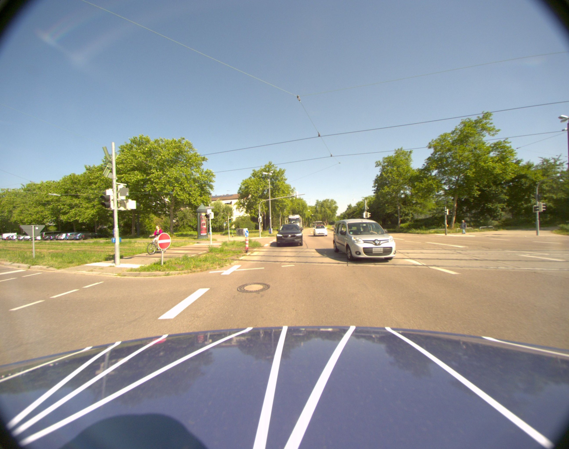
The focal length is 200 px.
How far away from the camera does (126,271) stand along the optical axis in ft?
25.6

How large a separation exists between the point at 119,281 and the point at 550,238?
28.7 m

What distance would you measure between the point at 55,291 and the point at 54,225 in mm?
85440

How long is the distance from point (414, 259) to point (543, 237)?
63.6 feet

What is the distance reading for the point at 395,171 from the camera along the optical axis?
33074 millimetres

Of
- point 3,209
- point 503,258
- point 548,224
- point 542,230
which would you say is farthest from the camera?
point 3,209

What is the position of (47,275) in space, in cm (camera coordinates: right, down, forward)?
(-905, 186, 759)

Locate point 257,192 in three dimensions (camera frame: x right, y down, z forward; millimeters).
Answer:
(-5526, -6701, 38687)

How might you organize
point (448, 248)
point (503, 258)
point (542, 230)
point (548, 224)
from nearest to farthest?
point (503, 258) → point (448, 248) → point (542, 230) → point (548, 224)

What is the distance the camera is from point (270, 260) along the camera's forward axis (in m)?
9.64

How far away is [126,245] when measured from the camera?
825 inches

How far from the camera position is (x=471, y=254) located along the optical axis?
367 inches

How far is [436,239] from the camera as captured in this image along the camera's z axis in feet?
57.7

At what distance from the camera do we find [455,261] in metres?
7.93

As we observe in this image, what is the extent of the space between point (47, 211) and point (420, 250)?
75371mm

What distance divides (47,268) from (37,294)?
14.7 ft

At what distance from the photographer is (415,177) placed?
3071 cm

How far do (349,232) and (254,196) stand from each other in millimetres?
27618

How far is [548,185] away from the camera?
93.8ft

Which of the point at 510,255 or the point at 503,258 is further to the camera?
the point at 510,255

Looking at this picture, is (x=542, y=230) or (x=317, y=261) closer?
(x=317, y=261)

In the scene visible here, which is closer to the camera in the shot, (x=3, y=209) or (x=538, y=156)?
(x=538, y=156)

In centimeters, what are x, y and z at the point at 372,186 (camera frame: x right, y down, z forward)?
(1523, -711, 3515)
